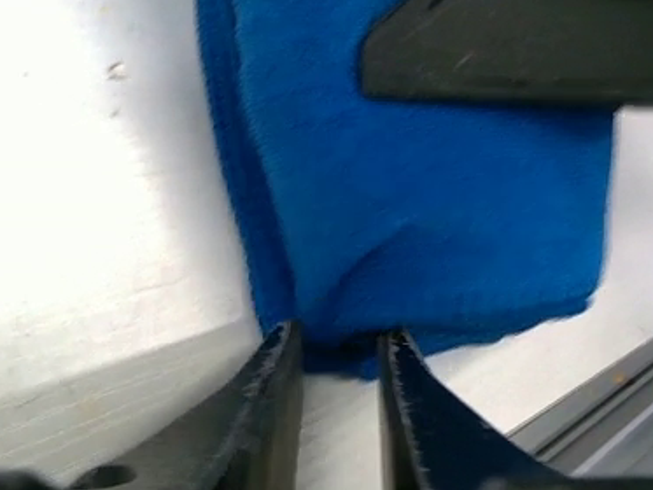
How far do you reckon the point at <163, 88> is from the point at <182, 319>? Measure in cm. 5.2
From where this photo was taken, how far away is the point at <182, 319>? Measure in cm. 14.8
How far away from the viewer does the point at <261, 396> sit? Measure in cm. 10.5
If I'm looking through this camera, how far away is the point at <175, 377>? Measure in cm. 14.4
Of the point at <163, 88> and the point at <477, 30>, which is a longer way from the camera? point at <163, 88>
How far does the camera sit from the point at <65, 146>? Measure in cm. 14.2
How far does the camera sit from the point at <72, 189>? Measure in cm. 14.1
